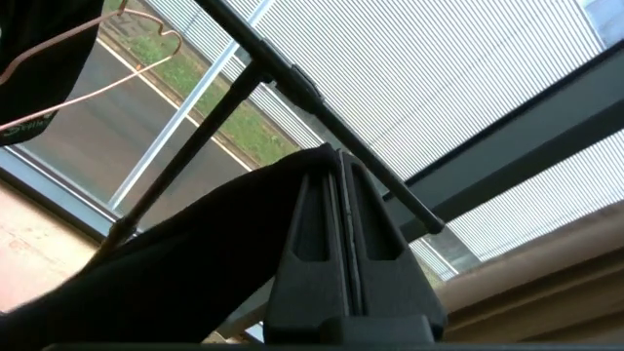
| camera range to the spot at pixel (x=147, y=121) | 1.072 meters. |
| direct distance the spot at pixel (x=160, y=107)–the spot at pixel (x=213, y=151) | 0.221 meters. |
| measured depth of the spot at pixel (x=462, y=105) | 0.956 meters. |
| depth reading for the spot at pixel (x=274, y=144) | 1.063 meters. |
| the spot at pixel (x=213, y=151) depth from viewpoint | 1.101 meters. |
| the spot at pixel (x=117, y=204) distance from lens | 1.290 meters. |
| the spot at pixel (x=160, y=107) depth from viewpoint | 1.037 meters. |
